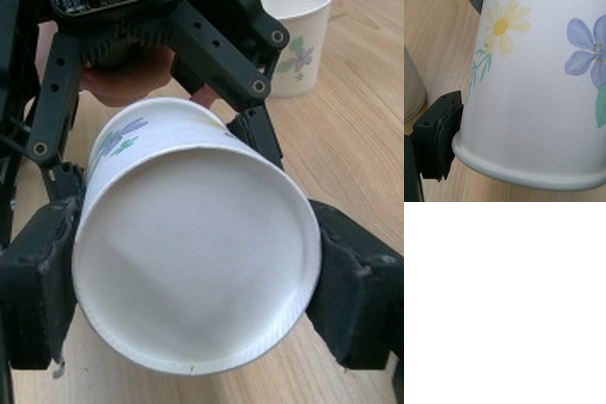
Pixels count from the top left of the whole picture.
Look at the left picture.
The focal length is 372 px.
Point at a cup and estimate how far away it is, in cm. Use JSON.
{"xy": [194, 263], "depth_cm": 7.9}
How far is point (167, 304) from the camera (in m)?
0.080
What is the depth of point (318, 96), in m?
0.340
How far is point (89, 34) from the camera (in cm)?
14.4
